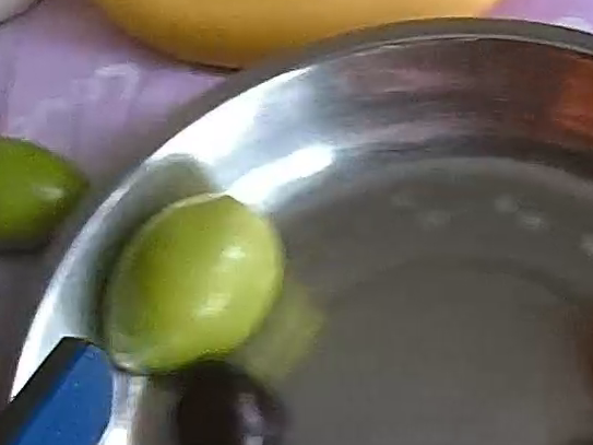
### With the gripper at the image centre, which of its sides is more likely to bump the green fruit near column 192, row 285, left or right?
Left.

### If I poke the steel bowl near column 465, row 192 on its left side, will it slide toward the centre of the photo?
No.

